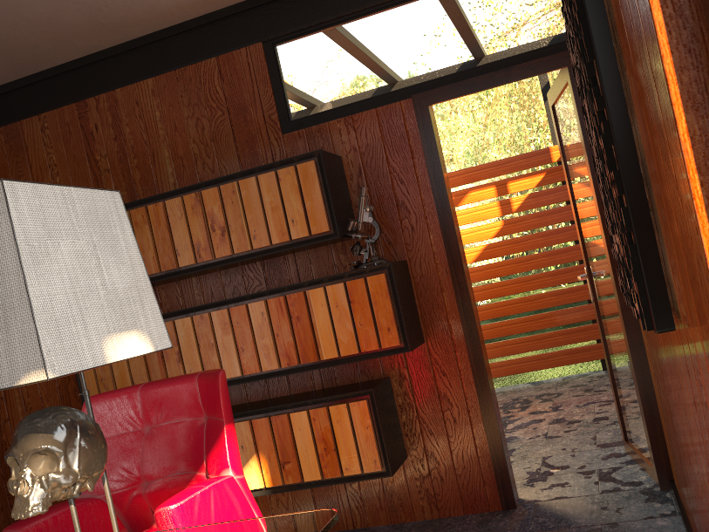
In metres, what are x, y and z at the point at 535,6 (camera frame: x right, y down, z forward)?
(0.79, -1.13, 3.38)

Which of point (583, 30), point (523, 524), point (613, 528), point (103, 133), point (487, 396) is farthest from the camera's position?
point (103, 133)

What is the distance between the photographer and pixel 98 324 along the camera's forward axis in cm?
113

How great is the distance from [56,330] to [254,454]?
8.33ft

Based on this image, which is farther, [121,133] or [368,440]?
[121,133]

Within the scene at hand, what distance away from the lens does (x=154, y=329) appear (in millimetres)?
1268

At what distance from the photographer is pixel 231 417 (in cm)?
255

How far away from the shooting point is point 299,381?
373 centimetres

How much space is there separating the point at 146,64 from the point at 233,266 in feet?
3.69

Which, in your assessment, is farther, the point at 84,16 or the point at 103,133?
the point at 103,133

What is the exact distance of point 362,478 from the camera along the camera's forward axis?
11.0 feet

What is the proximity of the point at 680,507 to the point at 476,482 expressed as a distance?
2.97 feet

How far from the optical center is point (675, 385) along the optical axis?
202cm

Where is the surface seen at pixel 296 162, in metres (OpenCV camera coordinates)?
(-0.25, -0.45, 3.39)

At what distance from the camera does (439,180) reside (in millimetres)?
3499

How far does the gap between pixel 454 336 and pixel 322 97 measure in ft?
4.21

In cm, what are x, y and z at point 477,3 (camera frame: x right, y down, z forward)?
(55, -116, 346)

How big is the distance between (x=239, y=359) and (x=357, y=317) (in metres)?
0.61

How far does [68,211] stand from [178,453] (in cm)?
175

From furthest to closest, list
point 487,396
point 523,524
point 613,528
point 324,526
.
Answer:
point 487,396, point 523,524, point 613,528, point 324,526

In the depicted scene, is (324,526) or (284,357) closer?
(324,526)

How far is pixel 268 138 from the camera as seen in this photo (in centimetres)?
374

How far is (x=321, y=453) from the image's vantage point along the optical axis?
3.37 metres
